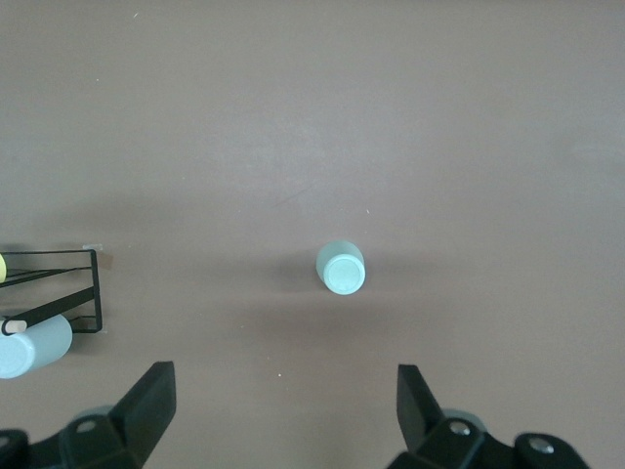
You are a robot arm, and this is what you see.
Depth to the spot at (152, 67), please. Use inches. About 22.0 inches.
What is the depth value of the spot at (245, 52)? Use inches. About 21.9 inches.
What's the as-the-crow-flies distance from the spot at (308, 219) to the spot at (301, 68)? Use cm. About 22.4 centimeters.
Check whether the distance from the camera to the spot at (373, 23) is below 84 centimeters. Yes.
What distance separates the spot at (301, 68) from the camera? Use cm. About 56.0 centimeters.
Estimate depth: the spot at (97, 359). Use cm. About 60.3 centimeters.
